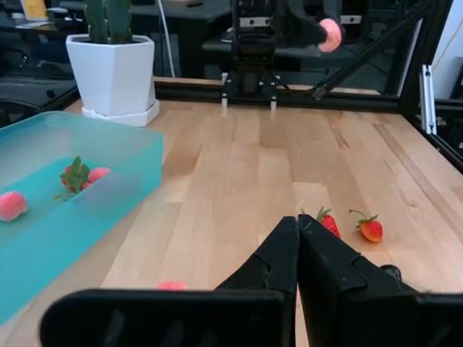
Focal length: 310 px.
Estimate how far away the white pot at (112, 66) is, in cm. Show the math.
Actual span ≈ 12.0 cm
Edges: (76, 81), (151, 77)
Span in the image = √((151 − 76)² + (81 − 77)²) = 75 px
Depth = focal length × actual span ÷ span in the image = 310 × 12.0 ÷ 75 = 49.6 cm
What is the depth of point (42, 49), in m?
3.139
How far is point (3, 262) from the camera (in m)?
0.231
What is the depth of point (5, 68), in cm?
326.0
